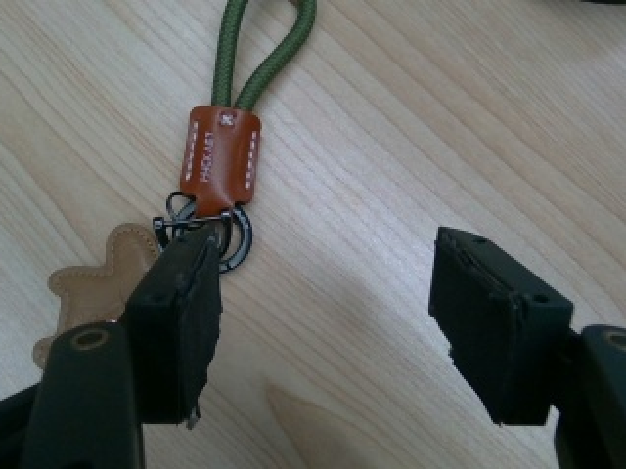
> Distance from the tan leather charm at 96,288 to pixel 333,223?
It comes to 8.7 cm.
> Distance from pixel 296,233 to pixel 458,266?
It comes to 7.7 cm.
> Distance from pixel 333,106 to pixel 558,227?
It comes to 9.5 cm.
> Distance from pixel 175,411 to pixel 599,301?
It comes to 15.3 cm.
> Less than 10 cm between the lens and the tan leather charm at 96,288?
no
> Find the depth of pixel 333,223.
Depth: 15.6 cm.
